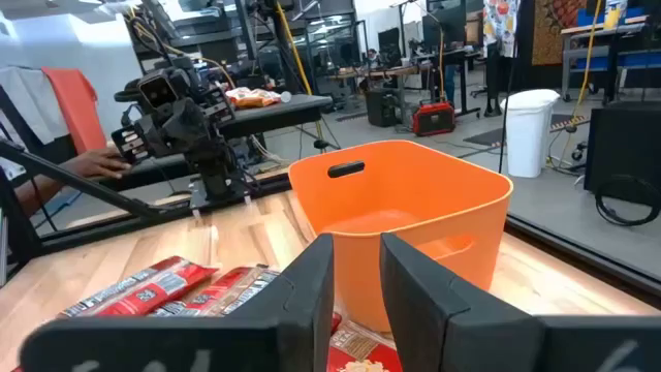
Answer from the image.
Input: Is it the spot at pixel [634, 222] or the spot at pixel [201, 163] that's closer to the camera?
A: the spot at pixel [201, 163]
B: the spot at pixel [634, 222]
Output: A
Input: Nearer to camera: the spot at pixel [388, 278], or the spot at pixel [160, 226]?
A: the spot at pixel [160, 226]
B: the spot at pixel [388, 278]
Output: B
Input: What depth does the camera see the spot at pixel [106, 307] at?
A: 398 mm
B: 759 mm
Output: A
Input: closer one? the spot at pixel [253, 101] / the spot at pixel [111, 246]
A: the spot at pixel [111, 246]
B: the spot at pixel [253, 101]
Output: A
Input: Tell me how far it is between the spot at pixel [388, 278] and the spot at pixel [106, 307].
A: 181 mm
B: 280 mm
C: 433 mm
Output: C
